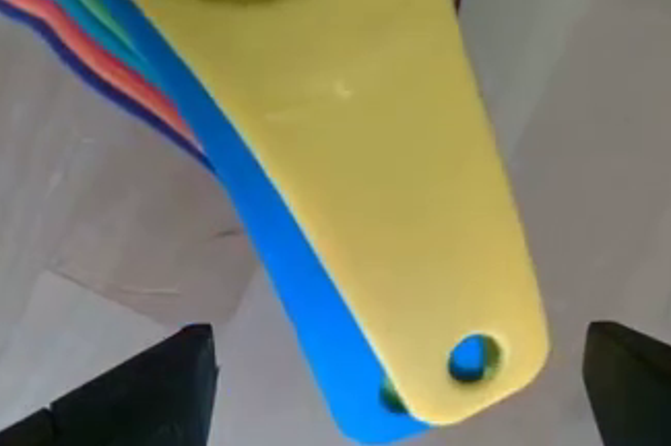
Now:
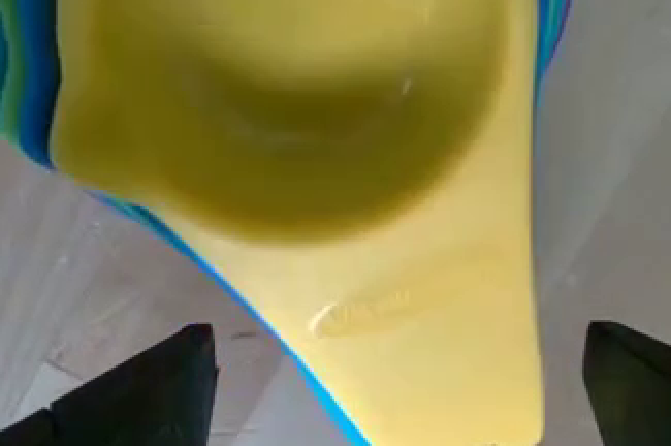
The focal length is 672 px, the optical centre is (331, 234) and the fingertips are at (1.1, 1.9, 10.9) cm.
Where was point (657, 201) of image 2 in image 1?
[580, 95]
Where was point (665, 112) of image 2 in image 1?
[580, 19]
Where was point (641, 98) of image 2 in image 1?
[558, 7]
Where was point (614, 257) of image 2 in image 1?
[549, 146]
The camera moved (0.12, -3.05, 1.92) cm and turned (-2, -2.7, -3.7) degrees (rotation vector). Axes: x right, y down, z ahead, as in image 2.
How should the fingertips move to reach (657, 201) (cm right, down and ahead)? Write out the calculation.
Same point in image 1: (580, 95)
Lens distortion: small
Without the rotation = (580, 95) rotated by (2, 2.7, 3.7) degrees = (628, 85)
Disparity in y = 85 − 201 = -116 px
Pixels from centre = 85 − 234 = -149 px
Depth = (focal length × move down − pixels from centre × move ahead) / disparity = (672 × (-3.05) − (-149) × 1.92) / (-116) = (-2049.6 − (-286.08)) / (-116) = -1763.52 / (-116) = 15.2 cm
Right of the camera = (x − centre x) × depth / focal length = (657 − 331) × 15.2 / 672 = 7.4 cm
Down from the camera = (y − centre y) × depth / focal length = (201 − 234) × 15.2 / 672 = -0.7 cm
From the fingertips = (right, down, depth) − fingertips = (7.4, -0.7, 15.2) − (1.1, 1.9, 10.9) = (6.3, -2.6, 4.3) cm
Is that point where the fingertips would close? no
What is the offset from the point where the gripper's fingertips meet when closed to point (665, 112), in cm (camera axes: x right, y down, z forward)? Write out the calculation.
Same point in image 1: (580, 19)
Lens distortion: small
Without the rotation = (580, 19) rotated by (2, 2.7, 3.7) degrees = (634, 7)
Disparity in y = 7 − 112 = -105 px
Pixels from centre = 7 − 234 = -227 px
Depth = (focal length × move down − pixels from centre × move ahead) / disparity = (672 × (-3.05) − (-227) × 1.92) / (-105) = (-2049.6 − (-435.84)) / (-105) = -1613.76 / (-105) = 15.4 cm
Right of the camera = (x − centre x) × depth / focal length = (665 − 331) × 15.4 / 672 = 7.7 cm
Down from the camera = (y − centre y) × depth / focal length = (112 − 234) × 15.4 / 672 = -2.8 cm
From the fingertips = (right, down, depth) − fingertips = (7.7, -2.8, 15.4) − (1.1, 1.9, 10.9) = (6.6, -4.7, 4.5) cm
Is that point where the fingertips would close? no
